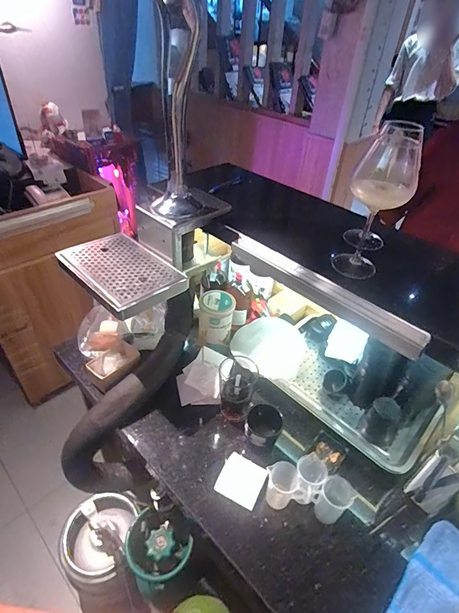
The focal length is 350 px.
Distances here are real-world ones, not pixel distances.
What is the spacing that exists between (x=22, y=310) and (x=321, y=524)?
1.322 meters

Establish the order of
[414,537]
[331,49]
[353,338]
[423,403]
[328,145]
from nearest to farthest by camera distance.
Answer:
[414,537] < [423,403] < [353,338] < [331,49] < [328,145]

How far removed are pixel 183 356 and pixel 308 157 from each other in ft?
6.731

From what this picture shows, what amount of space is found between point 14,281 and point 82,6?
4.411ft

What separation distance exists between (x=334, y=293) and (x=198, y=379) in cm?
35.0

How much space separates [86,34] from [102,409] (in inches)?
81.42

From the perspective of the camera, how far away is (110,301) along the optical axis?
65.4cm

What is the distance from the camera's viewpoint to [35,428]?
162.1 centimetres

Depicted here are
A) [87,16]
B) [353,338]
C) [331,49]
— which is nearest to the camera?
[353,338]

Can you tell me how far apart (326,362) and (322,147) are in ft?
6.032

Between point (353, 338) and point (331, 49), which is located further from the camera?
point (331, 49)

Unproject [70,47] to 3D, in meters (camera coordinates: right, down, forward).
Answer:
(-0.882, -1.438, 1.951)

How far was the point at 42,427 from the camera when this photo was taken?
162.0 cm

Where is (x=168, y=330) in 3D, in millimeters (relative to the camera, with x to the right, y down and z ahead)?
(-151, 59, 873)

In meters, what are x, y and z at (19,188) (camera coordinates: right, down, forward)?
(-0.893, -0.502, 1.490)

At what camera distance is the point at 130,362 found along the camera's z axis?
0.804m

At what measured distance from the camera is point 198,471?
2.239 feet

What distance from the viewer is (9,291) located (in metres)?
1.363

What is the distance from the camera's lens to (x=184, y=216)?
74.3 centimetres

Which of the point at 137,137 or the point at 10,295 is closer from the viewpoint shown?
the point at 10,295

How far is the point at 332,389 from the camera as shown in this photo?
2.679 ft

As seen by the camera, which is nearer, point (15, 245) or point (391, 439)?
point (391, 439)

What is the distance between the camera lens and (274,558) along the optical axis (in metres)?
0.583
